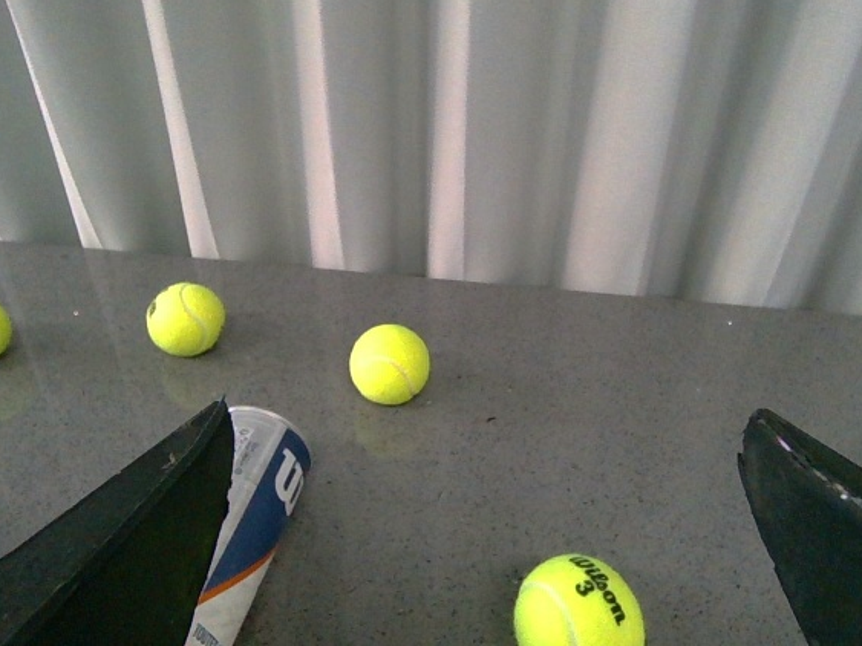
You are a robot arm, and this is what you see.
How do I reposition the tool tip sideways and up or down so it's aimed at the Wilson ball in mm? Just the number. Positive means left and up.

[-66, -214]

Sideways and up-down adjustment to point the claw at the can in mm? Just the number. Use signs: + is left and up.

[107, -214]

How far forward, along the gripper's axis, is the Wilson ball from the tips of the jaws in mm? Just the number.

103

